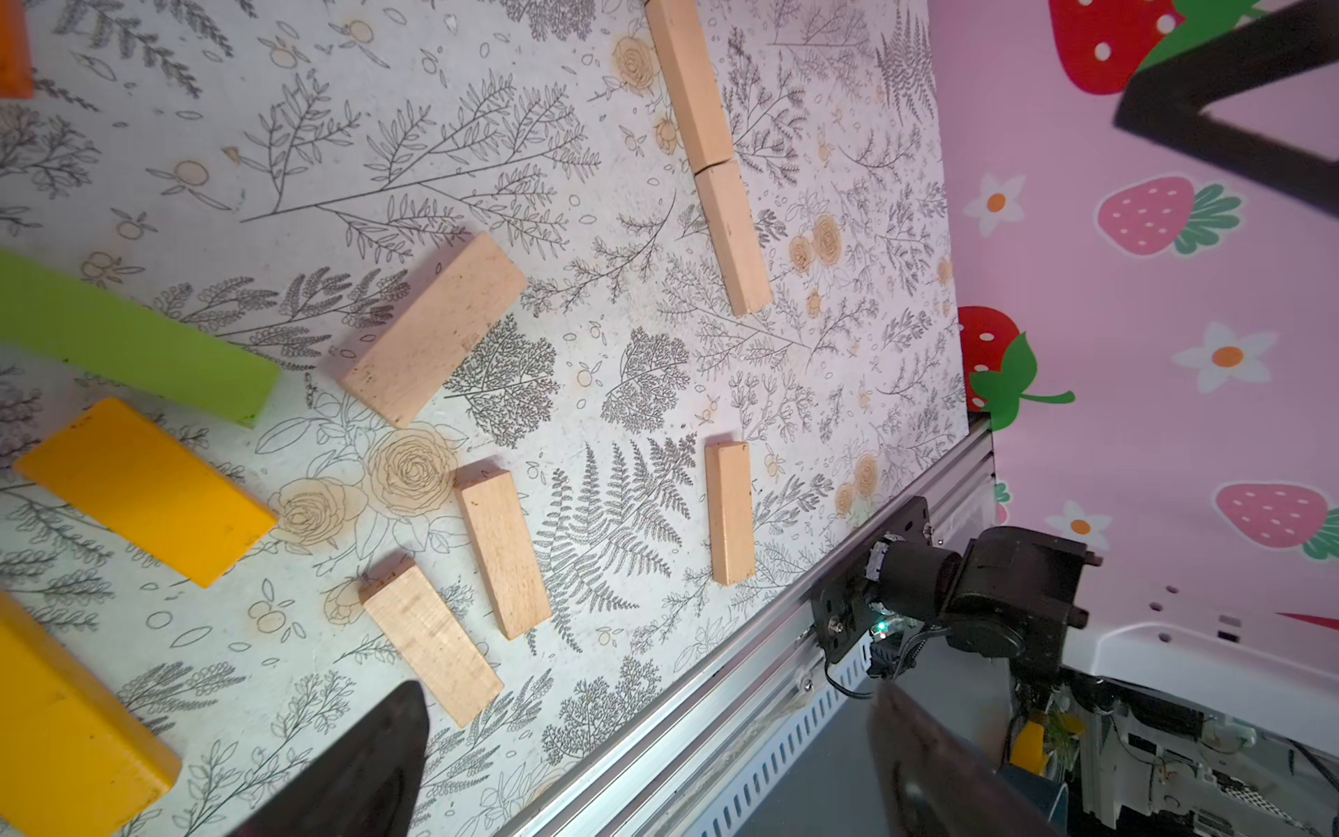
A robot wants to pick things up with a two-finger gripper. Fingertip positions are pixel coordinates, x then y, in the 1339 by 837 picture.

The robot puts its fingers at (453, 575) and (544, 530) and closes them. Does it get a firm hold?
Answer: Yes

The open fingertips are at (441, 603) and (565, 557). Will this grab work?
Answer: No

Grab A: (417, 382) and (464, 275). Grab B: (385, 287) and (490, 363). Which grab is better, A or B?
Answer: B

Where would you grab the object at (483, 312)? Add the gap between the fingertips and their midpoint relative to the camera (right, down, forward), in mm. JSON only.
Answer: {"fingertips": [[388, 283], [483, 371]], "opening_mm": 52, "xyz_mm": [-97, -45, 214]}

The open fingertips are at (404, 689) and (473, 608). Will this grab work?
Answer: Yes

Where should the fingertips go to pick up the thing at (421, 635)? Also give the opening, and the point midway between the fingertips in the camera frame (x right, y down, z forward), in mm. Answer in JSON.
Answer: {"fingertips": [[382, 670], [471, 603]], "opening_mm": 42, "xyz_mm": [-103, 86, 215]}

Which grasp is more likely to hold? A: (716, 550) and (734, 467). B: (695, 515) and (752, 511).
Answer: B

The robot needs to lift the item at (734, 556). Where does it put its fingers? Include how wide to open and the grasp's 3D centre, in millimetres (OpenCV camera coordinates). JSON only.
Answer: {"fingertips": [[688, 478], [756, 483]], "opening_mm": 65, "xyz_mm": [50, 31, 324]}

